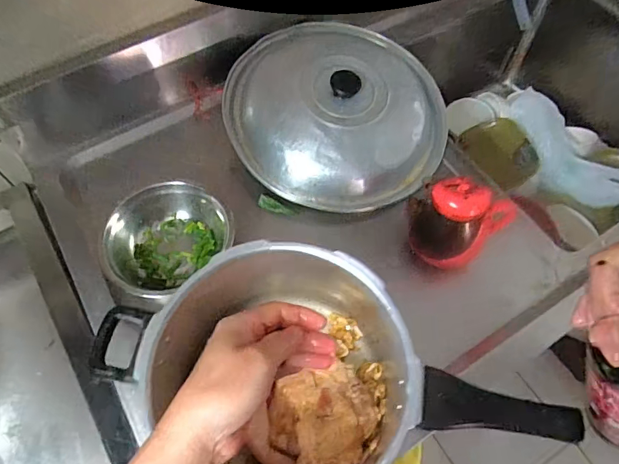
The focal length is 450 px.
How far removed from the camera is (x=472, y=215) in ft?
1.710

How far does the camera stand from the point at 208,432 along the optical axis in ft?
0.898

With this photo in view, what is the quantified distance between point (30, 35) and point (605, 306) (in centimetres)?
71.6

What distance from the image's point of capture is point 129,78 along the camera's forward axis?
2.380ft

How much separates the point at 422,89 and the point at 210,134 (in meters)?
0.349

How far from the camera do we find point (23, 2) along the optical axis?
58.7 cm

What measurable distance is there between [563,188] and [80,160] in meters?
0.899

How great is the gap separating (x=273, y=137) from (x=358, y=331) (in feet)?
0.937

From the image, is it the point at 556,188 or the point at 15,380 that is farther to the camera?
the point at 556,188

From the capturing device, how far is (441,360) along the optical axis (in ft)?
2.075

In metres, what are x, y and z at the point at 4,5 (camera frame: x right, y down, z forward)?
(-0.385, -0.286, 0.574)

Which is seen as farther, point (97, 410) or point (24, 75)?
point (24, 75)

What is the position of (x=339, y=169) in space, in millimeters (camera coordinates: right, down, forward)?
(42, -87, 629)

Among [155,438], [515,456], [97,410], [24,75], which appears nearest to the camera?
[155,438]

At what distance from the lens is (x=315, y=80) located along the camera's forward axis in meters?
0.663

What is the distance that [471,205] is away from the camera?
51.8 centimetres

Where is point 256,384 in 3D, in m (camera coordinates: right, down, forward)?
(-0.033, 0.097, 0.288)

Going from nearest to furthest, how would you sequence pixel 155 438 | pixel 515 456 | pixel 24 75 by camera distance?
pixel 155 438 → pixel 24 75 → pixel 515 456

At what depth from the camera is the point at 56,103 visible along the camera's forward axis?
67.1cm

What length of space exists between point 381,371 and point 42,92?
60.1cm

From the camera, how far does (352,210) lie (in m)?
0.658

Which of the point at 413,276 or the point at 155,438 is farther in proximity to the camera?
the point at 413,276

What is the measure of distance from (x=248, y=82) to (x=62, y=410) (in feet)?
1.773
